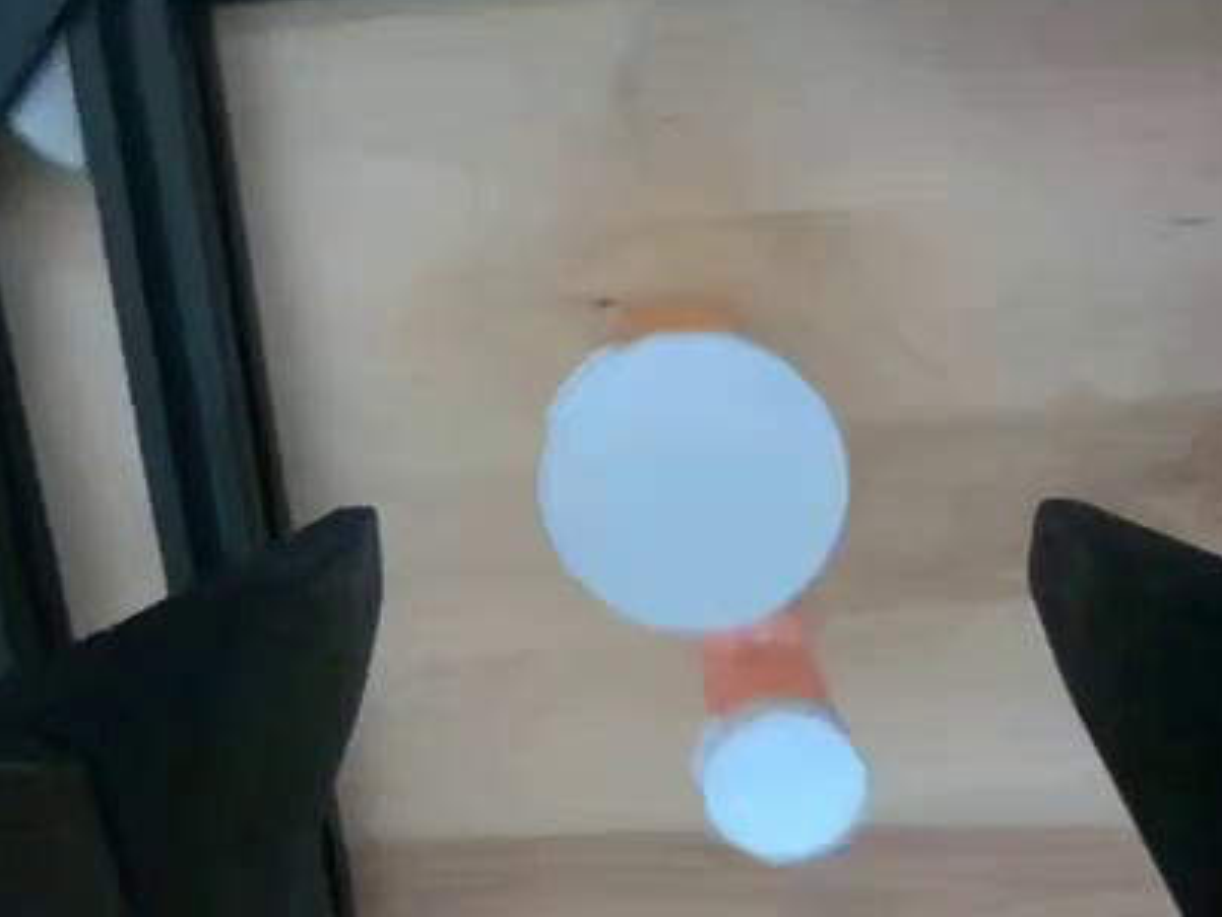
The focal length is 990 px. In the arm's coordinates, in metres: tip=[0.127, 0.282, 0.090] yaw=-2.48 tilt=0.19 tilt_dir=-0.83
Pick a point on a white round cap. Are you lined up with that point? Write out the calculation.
White round cap: at (690, 464)
Going straight down, the gripper lands at: (691, 477)
Offset right in the image ≈ 0.000 m
Offset up in the image ≈ 0.001 m
Image right, in the arm's axes = (cos(yaw), sin(yaw)) = (cos(-2.48), sin(-2.48)) = (-0.789, -0.614)
Image up, in the arm's axes = (-sin(yaw), cos(yaw)) = (0.614, -0.789)
Move = offset right × image right + offset up × image up = 0.000 × (-0.789, -0.614) + 0.001 × (0.614, -0.789) = (0.001, -0.001) m
Goal = tip + move = (0.127, 0.282) + (0.001, -0.001) = (0.128, 0.281) m
Distance to move = √(0.001² + (-0.001)²) = 0.001 m
Lined up (within 0.02 m)? 0.001 < 0.02, so yes
